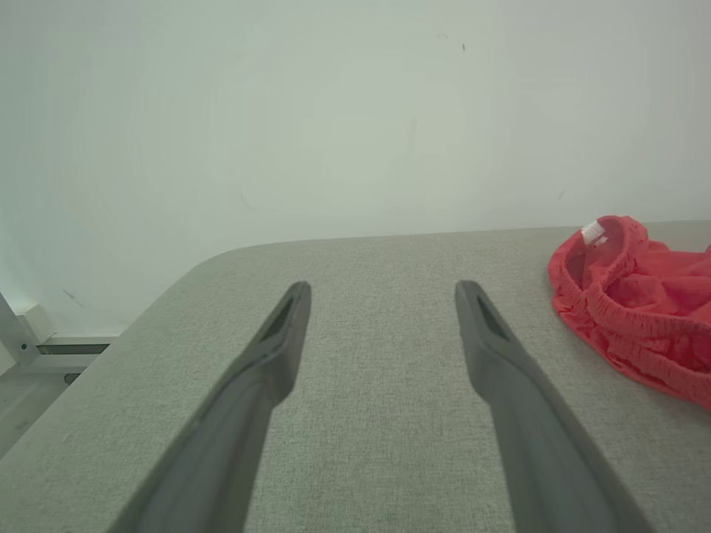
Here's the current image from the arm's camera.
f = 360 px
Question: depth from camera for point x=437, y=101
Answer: 611 millimetres

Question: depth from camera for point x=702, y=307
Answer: 227 millimetres

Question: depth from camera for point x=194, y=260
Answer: 788 millimetres

